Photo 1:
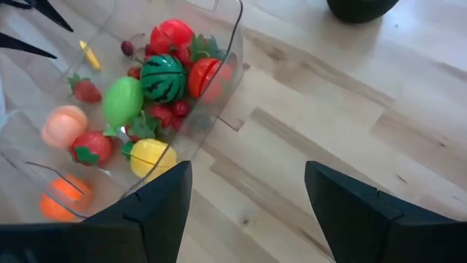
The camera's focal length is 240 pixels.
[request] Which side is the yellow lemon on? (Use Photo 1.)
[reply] left
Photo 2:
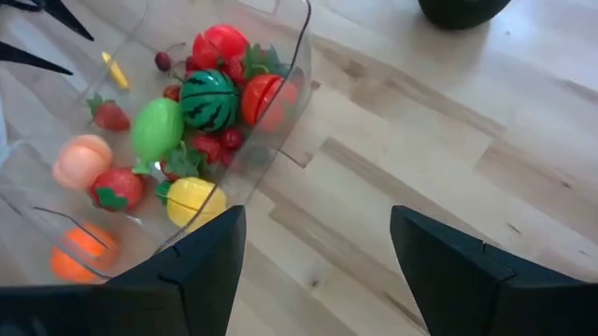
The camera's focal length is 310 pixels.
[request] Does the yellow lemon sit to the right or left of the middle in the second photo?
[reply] left
